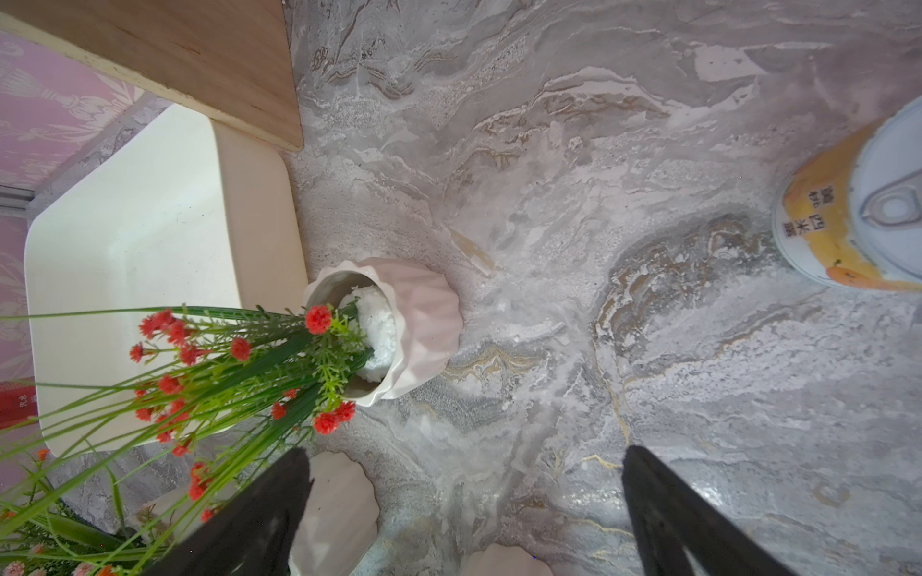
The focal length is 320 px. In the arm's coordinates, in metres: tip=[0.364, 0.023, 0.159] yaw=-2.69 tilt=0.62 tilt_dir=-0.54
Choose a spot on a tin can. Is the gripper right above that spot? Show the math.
Tin can: pixel (843, 229)
Going straight down, the gripper lands at: (539, 368)
Error right in the image ≈ 0.135 m
Error up in the image ≈ 0.075 m
Image right, in the arm's axes = (cos(yaw), sin(yaw)) = (cos(-2.69), sin(-2.69)) = (-0.900, -0.436)
Image up, in the arm's axes = (-sin(yaw), cos(yaw)) = (0.436, -0.900)
Move = error right × image right + error up × image up = 0.135 × (-0.900, -0.436) + 0.075 × (0.436, -0.900) = (-0.089, -0.126) m
Target = tip + move = (0.364, 0.023) + (-0.089, -0.126) = (0.275, -0.103) m
Distance to move = √((-0.089)² + (-0.126)²) = 0.154 m
Lined up (within 0.02 m)? 0.154 ≥ 0.02, so no
